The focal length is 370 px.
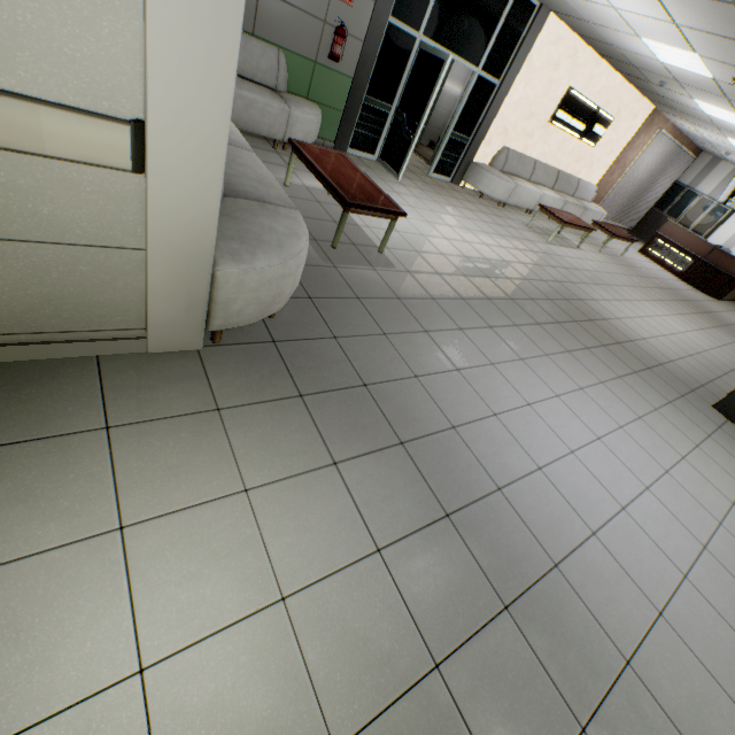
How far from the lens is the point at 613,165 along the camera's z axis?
450 inches

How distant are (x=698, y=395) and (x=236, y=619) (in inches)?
244

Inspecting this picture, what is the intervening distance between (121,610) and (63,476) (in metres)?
0.60

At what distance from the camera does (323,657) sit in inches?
55.9

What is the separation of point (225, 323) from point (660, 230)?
14812 mm

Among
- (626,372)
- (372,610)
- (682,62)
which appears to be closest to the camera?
(372,610)

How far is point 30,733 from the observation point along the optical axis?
3.43ft

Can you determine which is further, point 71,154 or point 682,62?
point 682,62

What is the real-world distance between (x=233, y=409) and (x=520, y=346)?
123 inches

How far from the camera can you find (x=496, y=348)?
3748mm

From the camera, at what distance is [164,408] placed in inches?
74.9

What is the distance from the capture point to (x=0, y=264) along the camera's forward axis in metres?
1.49

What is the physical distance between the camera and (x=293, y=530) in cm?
172

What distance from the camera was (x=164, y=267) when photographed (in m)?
1.79

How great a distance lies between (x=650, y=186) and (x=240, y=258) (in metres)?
16.7

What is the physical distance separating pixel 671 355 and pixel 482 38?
21.5 feet

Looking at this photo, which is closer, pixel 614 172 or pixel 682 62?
pixel 682 62

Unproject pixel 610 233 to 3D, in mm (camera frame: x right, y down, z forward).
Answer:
(6325, -3484, 9570)

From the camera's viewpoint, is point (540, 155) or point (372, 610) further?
point (540, 155)

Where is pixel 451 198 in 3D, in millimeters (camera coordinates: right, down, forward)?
(1780, -3572, 7750)

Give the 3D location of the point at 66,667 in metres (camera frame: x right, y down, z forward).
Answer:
(-0.95, 0.94, 1.16)

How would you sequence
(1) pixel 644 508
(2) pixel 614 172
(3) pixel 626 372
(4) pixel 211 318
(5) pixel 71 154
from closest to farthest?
(5) pixel 71 154 < (4) pixel 211 318 < (1) pixel 644 508 < (3) pixel 626 372 < (2) pixel 614 172

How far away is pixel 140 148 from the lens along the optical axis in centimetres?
140
